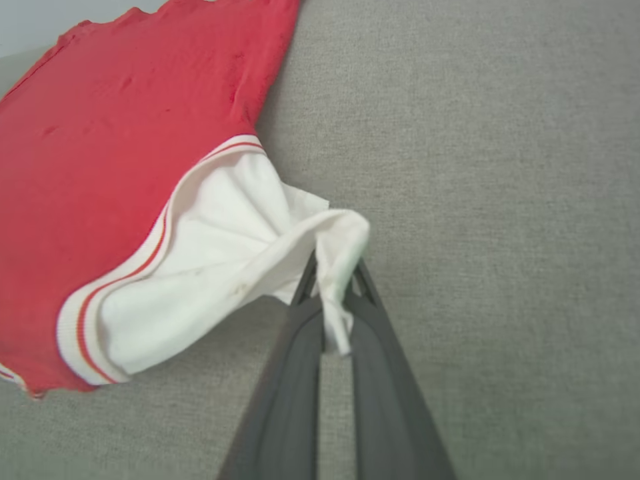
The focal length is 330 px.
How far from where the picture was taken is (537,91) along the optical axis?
7.93 inches

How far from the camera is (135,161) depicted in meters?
0.244

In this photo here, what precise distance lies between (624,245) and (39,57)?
0.587 meters

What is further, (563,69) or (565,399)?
(563,69)

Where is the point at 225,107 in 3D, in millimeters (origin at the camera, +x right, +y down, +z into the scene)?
(-71, -101, 247)

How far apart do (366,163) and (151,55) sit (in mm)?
256

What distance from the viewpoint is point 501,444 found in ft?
0.430

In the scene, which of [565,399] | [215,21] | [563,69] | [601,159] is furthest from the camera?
[215,21]

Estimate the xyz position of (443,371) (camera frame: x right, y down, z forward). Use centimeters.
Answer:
(5.7, 6.0, 14.7)

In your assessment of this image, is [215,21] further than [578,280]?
Yes

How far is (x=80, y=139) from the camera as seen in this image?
0.900ft

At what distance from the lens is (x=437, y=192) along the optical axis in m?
0.183

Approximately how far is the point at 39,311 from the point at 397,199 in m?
0.227

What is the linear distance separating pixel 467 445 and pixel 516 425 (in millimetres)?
22

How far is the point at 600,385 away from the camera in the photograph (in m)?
0.130

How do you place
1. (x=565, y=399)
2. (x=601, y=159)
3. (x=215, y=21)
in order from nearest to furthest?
(x=565, y=399), (x=601, y=159), (x=215, y=21)

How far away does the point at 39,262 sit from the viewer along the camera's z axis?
22.1 cm

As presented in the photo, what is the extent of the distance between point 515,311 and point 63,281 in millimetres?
262

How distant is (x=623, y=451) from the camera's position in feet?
0.392

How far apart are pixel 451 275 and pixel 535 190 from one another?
0.069 metres

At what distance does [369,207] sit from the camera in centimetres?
18.7

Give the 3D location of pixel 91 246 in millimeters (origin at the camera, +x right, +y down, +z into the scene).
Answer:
(-149, 4, 215)

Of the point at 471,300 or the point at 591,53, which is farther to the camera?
the point at 591,53
